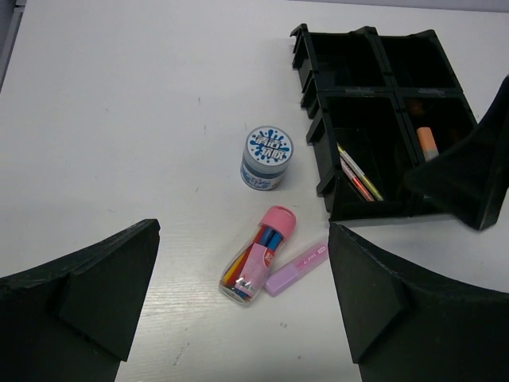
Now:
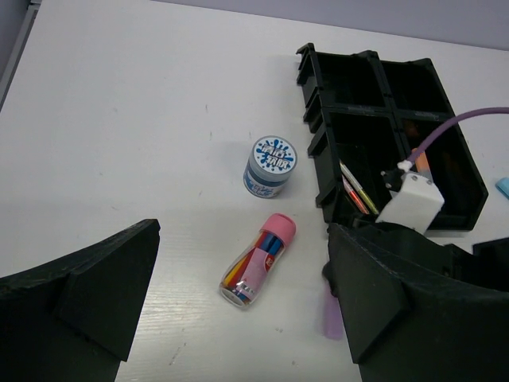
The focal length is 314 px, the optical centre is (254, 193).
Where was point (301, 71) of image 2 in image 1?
[295, 54]
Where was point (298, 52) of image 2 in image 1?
[292, 34]
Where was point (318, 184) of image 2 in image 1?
[318, 172]
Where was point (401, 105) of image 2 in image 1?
[404, 82]
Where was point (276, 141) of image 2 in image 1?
[270, 131]
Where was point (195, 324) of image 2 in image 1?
[197, 323]
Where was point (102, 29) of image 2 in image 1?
[88, 27]
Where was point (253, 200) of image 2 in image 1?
[251, 193]
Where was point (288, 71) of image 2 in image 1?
[283, 55]
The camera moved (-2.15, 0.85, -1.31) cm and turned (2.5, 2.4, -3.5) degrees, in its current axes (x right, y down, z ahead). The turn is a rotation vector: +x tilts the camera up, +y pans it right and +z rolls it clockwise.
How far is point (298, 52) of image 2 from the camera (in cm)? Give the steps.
In image 1: (292, 34)
Lens distortion: small
Without the rotation = (292, 34) rotated by (-2.5, -2.4, 3.5) degrees = (287, 54)
Disparity in x = 287 − 298 = -11 px
Pixels from centre = 287 − 254 = 33 px
Depth = (focal length × move right − pixels from centre × move ahead) ÷ disparity = (314 × (-2.15) − 33 × (-1.31)) ÷ (-11) = (-675.1 − (-43.23)) ÷ (-11) = -631.87 ÷ (-11) = 57.4 cm
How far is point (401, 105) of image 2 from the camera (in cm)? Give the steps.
In image 1: (404, 82)
Lens distortion: small
Without the rotation = (404, 82) rotated by (-2.5, -2.4, 3.5) degrees = (392, 108)
Disparity in x = 392 − 401 = -9 px, too small to triangulate
Depth by eye ≈ 60.3 cm
